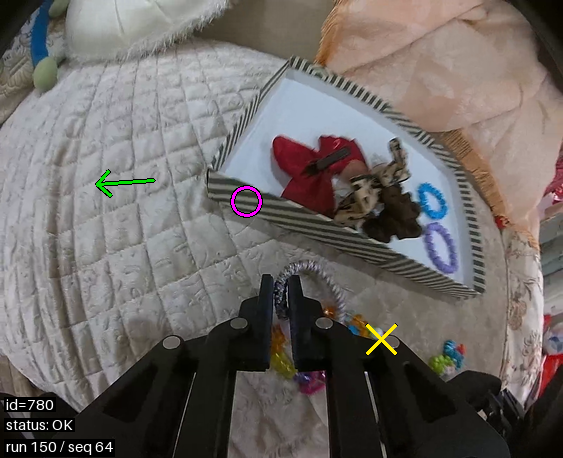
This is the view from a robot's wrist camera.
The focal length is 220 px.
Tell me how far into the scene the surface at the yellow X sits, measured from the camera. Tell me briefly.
About 6.7 centimetres.
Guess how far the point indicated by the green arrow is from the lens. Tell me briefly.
Maybe 13.0 centimetres.
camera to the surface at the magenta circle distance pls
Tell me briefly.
It's 14.0 centimetres away.
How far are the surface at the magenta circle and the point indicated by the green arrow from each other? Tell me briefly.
Roughly 12.9 centimetres.
